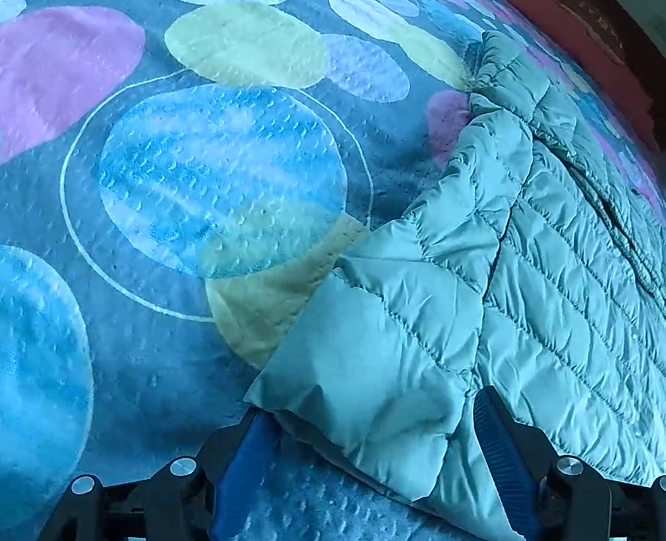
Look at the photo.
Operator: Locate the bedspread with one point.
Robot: (141, 335)
